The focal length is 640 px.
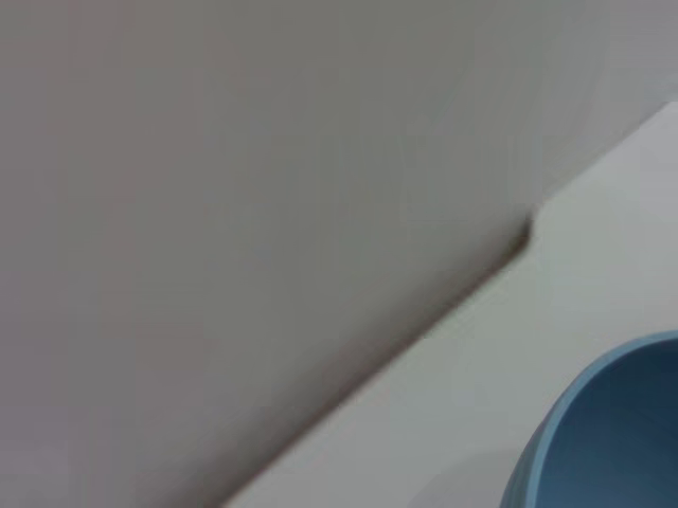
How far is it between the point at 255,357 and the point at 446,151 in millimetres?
165

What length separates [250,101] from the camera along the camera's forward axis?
27.1cm

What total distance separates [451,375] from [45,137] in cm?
27.1

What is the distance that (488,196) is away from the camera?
0.448 metres

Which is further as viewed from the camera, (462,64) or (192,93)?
(462,64)

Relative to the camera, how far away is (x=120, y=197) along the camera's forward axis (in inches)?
9.84

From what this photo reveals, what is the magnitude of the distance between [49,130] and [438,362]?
270 millimetres

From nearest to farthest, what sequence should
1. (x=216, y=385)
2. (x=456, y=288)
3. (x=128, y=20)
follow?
(x=128, y=20), (x=216, y=385), (x=456, y=288)

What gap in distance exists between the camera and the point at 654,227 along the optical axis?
0.477m

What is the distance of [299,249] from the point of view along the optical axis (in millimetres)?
335

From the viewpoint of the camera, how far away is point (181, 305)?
0.297m

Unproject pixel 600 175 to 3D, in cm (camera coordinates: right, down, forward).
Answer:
(22.0, -6.7, 53.4)

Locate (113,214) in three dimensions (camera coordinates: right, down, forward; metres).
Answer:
(-0.084, -0.017, 0.252)

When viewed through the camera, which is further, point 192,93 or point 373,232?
point 373,232

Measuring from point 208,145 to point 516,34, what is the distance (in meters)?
0.213

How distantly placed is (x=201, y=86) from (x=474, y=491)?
0.796 feet

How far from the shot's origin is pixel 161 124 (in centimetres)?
24.8

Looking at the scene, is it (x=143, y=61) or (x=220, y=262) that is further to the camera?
(x=220, y=262)

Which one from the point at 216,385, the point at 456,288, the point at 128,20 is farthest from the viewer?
the point at 456,288

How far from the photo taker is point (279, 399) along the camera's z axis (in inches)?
15.05

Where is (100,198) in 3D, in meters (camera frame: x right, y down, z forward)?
(-0.087, -0.022, 0.245)

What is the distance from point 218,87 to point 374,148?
107 mm

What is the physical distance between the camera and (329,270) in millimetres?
362
